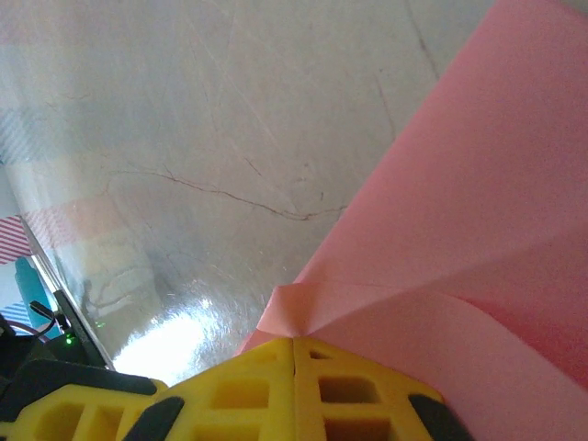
Query: With respect to the gripper, is the paper @ (459, 202) located on the left or on the right?
Result: right
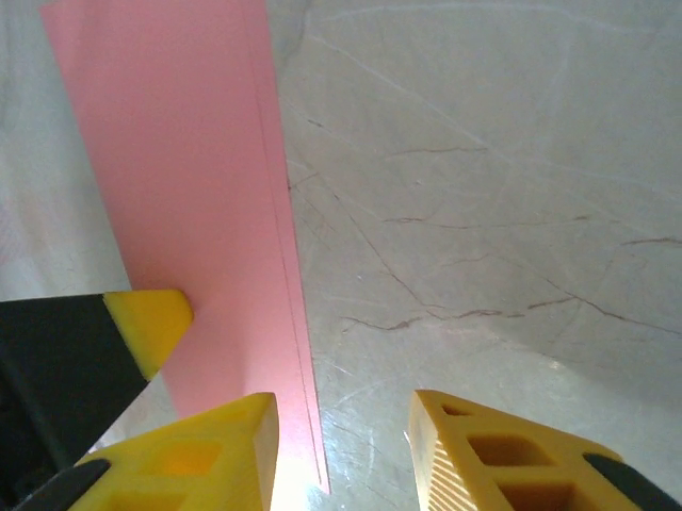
Query: With respect to the gripper, is the folded pink sheet @ (182, 171) located on the left or on the right?
Result: left
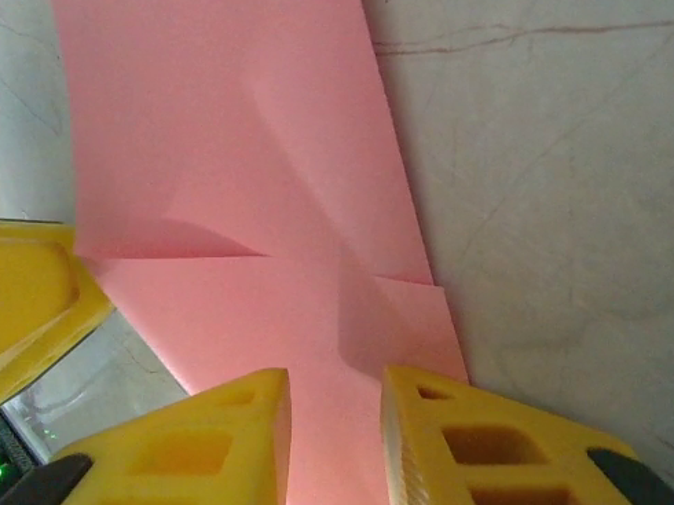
Query: With respect to the gripper, is the paper @ (226, 136) located on the left or on the right?
Result: left
